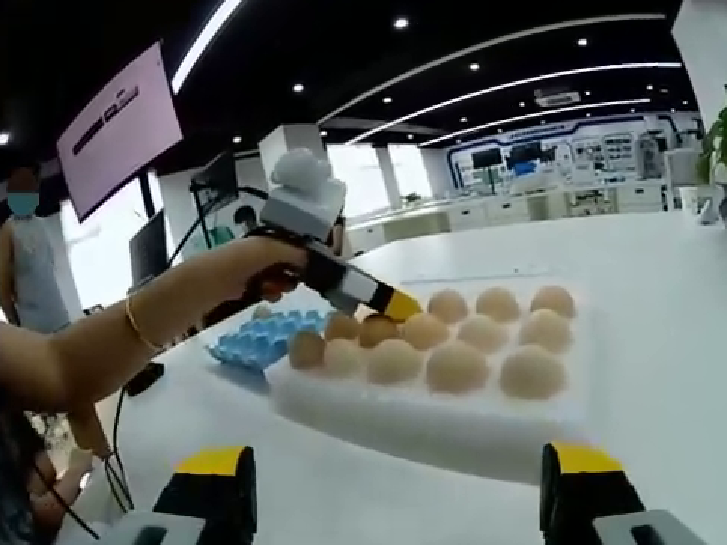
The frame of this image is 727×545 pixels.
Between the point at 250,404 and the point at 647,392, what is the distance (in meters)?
0.377

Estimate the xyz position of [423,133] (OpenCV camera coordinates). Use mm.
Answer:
(1099, -2722, 5678)

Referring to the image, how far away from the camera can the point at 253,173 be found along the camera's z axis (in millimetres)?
5117

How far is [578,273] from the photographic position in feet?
1.329

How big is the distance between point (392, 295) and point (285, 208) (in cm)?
12.2

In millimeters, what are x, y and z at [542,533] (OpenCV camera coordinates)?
(83, 124, 95)

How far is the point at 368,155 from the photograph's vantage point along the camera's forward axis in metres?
5.676

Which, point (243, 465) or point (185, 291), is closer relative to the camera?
point (243, 465)

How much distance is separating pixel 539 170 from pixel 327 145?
3.912 meters

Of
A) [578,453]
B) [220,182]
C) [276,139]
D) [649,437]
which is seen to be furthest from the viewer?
[276,139]

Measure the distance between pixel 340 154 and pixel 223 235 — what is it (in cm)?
406.0

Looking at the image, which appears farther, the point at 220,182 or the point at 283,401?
the point at 220,182

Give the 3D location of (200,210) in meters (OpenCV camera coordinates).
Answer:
(-1.093, -0.433, 1.910)

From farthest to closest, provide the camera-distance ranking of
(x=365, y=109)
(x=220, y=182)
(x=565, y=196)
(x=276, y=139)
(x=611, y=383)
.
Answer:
1. (x=365, y=109)
2. (x=276, y=139)
3. (x=565, y=196)
4. (x=220, y=182)
5. (x=611, y=383)

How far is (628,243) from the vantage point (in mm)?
472

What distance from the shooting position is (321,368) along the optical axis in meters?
0.280

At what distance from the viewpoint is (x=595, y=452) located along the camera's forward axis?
0.071 metres

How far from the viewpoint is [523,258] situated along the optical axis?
576mm

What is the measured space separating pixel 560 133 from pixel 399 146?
334.0 centimetres

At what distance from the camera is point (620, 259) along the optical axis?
40.5 centimetres

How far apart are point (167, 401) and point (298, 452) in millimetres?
291

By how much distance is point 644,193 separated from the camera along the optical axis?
1.720 meters

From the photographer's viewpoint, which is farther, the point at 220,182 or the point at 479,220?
the point at 479,220
